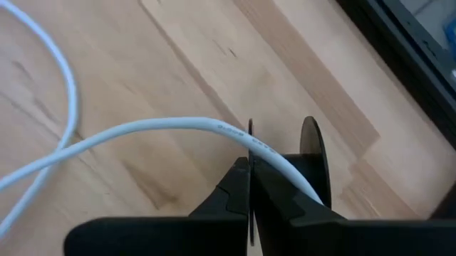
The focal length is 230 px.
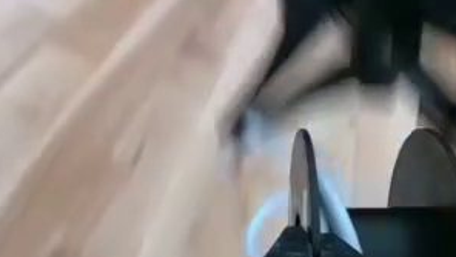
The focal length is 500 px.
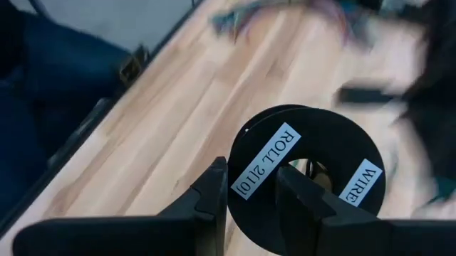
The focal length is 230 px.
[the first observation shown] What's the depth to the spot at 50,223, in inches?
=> about 5.1 inches
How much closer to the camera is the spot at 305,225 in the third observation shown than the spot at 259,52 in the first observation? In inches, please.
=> 4.1 inches
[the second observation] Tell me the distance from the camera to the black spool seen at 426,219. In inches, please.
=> about 4.7 inches
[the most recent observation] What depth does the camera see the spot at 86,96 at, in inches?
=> about 29.5 inches
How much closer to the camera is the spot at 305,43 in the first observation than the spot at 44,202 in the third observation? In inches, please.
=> 7.2 inches
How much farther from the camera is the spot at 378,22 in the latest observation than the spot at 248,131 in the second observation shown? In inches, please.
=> 11.9 inches
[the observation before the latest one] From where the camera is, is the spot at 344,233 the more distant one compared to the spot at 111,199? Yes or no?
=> no
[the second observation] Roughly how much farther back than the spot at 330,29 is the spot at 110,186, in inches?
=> about 4.0 inches
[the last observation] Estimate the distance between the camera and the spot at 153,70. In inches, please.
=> about 18.8 inches
